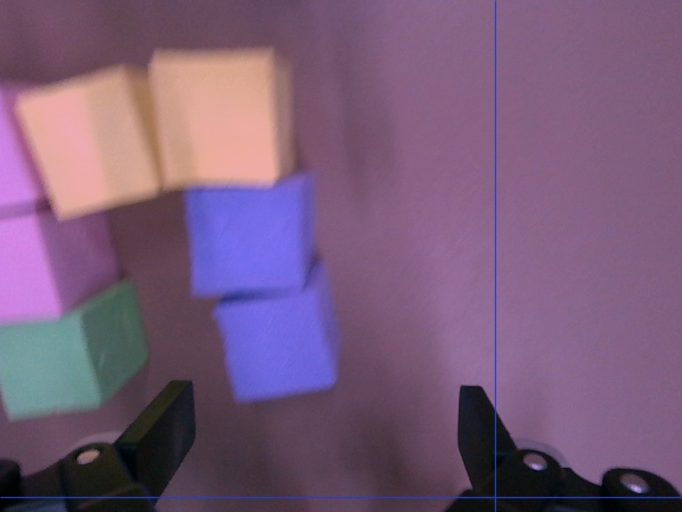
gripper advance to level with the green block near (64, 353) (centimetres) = 9.2
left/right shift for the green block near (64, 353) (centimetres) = left: 15.7
